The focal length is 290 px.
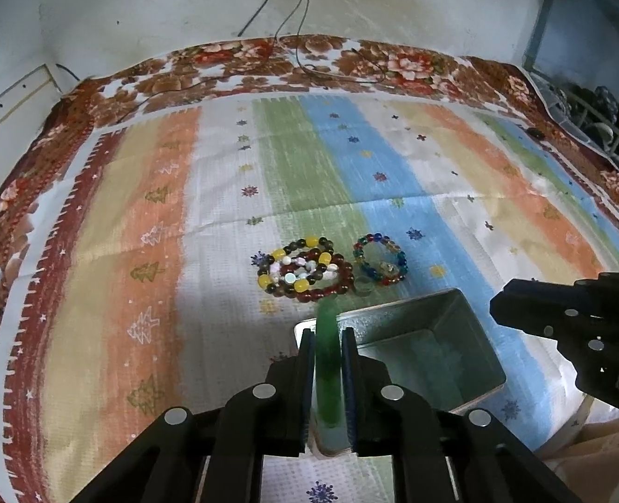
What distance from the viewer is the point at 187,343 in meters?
0.233

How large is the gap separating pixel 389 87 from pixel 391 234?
61.6 centimetres

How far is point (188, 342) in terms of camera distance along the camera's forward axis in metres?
0.234

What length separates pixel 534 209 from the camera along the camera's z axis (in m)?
0.402

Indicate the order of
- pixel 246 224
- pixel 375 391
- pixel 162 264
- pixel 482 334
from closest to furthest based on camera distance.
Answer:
1. pixel 375 391
2. pixel 482 334
3. pixel 162 264
4. pixel 246 224

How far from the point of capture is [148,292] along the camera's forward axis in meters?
0.266

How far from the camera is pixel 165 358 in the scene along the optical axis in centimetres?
22.1

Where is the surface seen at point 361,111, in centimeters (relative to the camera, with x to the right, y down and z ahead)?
(11.2, -31.2, 57.5)

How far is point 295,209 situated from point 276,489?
30.4 centimetres

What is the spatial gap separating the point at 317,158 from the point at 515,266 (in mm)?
333

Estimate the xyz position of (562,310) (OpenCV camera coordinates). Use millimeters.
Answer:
(110, 24, 86)

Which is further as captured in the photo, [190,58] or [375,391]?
[190,58]

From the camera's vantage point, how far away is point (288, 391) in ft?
0.262

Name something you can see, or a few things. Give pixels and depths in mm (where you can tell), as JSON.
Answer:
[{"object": "small clear ring", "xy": [364, 286]}, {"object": "multicoloured bead bracelet", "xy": [380, 260]}, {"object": "open metal tin", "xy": [456, 334], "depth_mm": 212}, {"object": "translucent green bangle", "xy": [326, 356]}]

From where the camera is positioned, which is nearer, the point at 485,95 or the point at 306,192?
the point at 306,192

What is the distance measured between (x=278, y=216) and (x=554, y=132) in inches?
44.86

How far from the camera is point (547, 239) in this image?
1.162ft

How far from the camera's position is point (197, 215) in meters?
0.344
